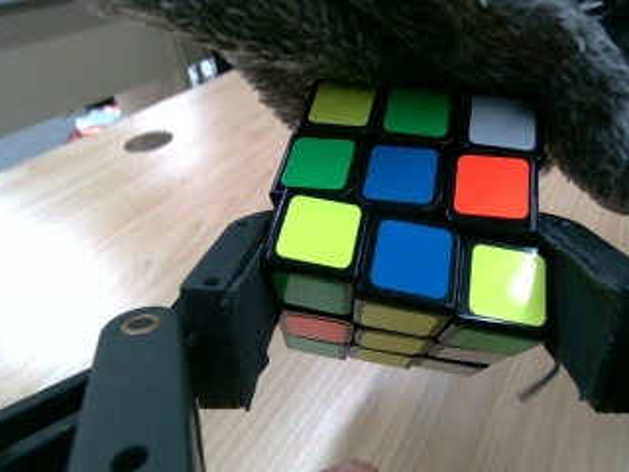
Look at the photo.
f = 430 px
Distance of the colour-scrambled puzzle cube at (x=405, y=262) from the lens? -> About 81mm
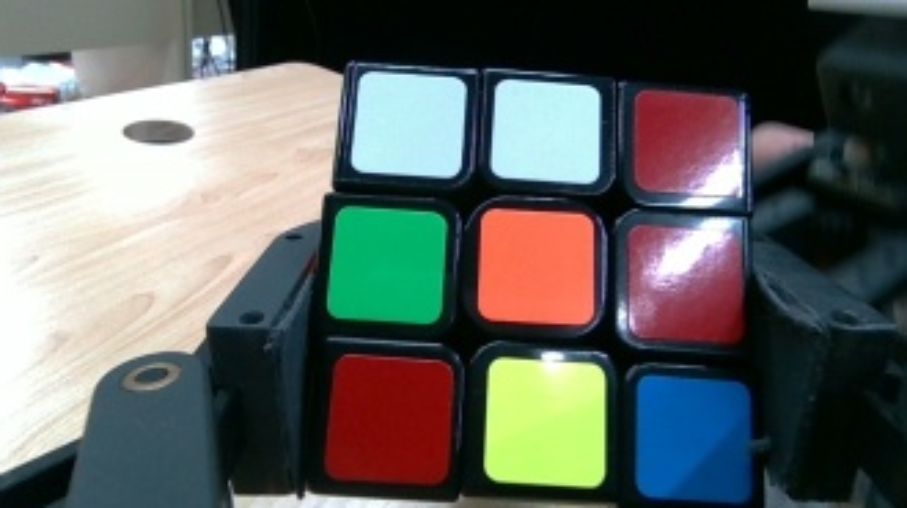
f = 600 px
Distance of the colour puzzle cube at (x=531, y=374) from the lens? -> About 81mm
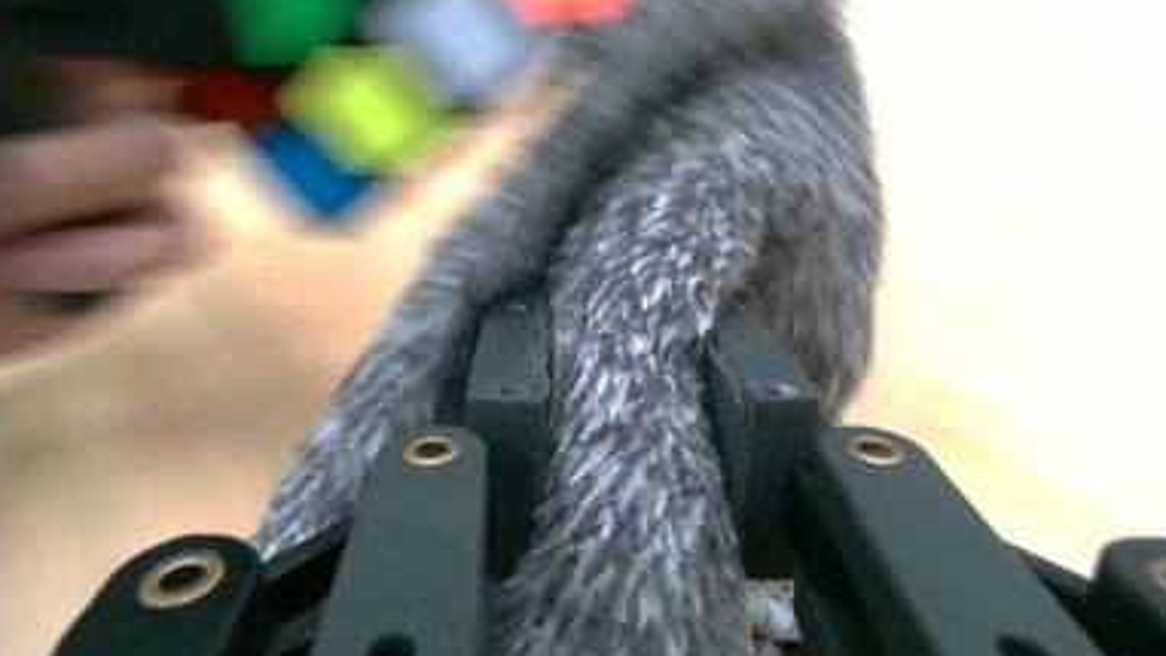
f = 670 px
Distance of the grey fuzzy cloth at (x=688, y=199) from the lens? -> About 92mm
